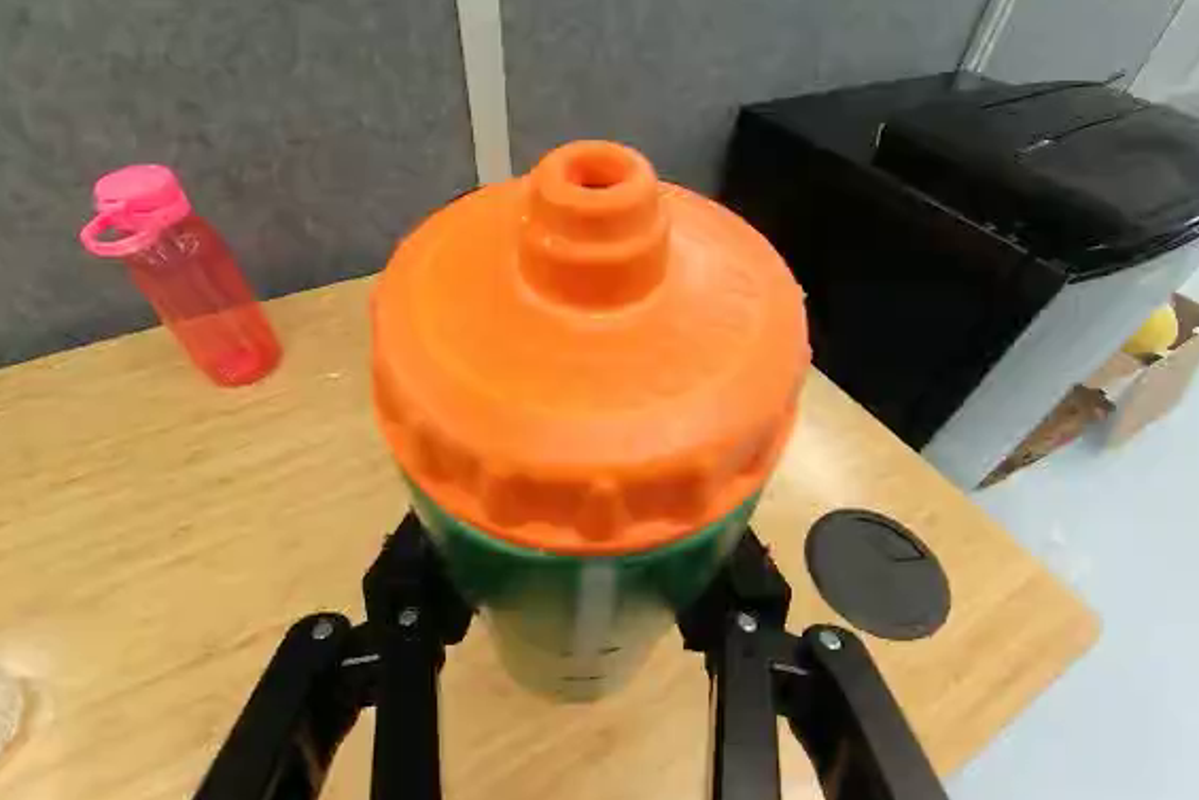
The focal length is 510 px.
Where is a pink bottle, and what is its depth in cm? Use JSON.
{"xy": [143, 225], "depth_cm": 33.8}
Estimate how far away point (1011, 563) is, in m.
0.35
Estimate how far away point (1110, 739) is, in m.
0.86
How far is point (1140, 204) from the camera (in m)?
0.42
